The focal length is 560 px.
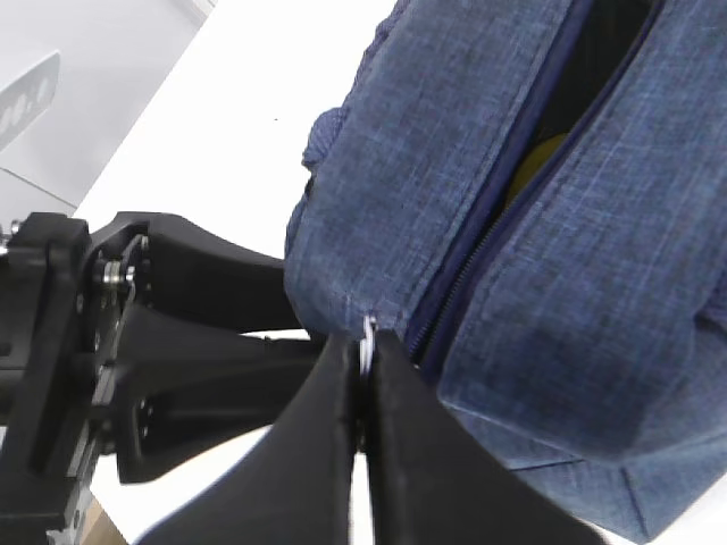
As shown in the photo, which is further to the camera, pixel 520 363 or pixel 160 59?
pixel 160 59

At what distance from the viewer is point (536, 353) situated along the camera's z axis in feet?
0.379

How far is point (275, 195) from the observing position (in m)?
0.513

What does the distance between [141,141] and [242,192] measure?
24.0 cm

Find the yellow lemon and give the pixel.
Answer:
(531, 168)

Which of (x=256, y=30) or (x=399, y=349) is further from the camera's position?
(x=256, y=30)

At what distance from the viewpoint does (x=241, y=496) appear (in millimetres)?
64

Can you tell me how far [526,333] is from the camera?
116 millimetres

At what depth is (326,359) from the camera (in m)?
0.102

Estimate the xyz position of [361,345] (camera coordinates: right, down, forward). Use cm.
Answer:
(-0.1, 1.8, 10.9)

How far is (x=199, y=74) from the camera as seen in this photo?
697 millimetres

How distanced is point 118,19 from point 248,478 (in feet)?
3.492

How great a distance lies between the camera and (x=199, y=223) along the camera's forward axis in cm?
55.7

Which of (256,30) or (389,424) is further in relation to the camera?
(256,30)

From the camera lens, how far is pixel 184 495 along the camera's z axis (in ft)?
1.303

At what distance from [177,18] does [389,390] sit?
3.593ft

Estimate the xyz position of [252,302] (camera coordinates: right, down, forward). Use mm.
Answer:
(-44, 20, 215)

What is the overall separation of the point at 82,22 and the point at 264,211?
0.648 meters
